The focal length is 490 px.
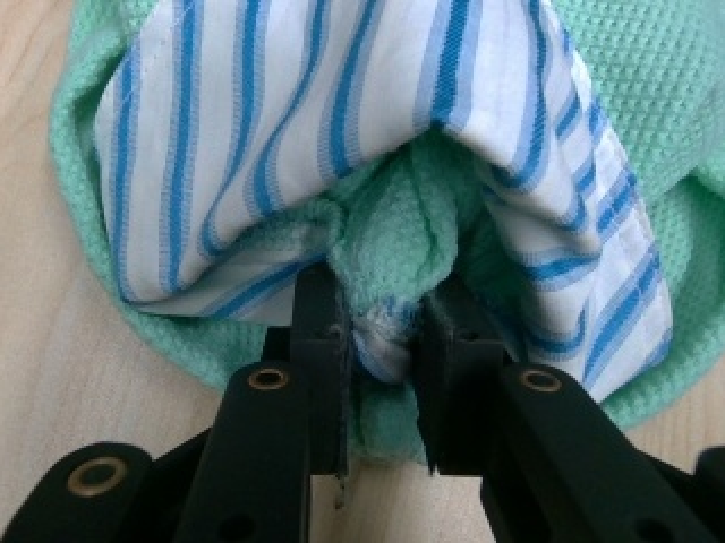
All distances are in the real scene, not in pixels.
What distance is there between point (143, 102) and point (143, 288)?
0.03 metres

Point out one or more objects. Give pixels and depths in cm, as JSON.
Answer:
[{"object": "striped cloth", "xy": [304, 125], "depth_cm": 7.3}]

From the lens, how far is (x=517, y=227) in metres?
0.08

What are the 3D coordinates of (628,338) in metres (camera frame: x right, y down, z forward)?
(0.048, 0.012, 0.091)

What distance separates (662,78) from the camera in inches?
3.32

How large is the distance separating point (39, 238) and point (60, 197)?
0.034 feet

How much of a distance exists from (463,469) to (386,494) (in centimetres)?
3.4

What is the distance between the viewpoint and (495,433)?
0.250 ft

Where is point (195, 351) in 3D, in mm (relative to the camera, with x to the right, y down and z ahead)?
(-31, 15, 89)

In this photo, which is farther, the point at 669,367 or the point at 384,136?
the point at 669,367

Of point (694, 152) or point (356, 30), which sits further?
point (694, 152)

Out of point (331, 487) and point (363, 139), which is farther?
point (331, 487)

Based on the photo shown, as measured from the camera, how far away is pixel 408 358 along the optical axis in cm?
9.3

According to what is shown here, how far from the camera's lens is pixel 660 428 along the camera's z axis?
11.3 cm

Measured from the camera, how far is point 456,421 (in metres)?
0.08

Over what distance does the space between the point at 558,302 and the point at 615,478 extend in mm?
33

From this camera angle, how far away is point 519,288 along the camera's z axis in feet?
0.29

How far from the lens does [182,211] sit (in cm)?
8.1
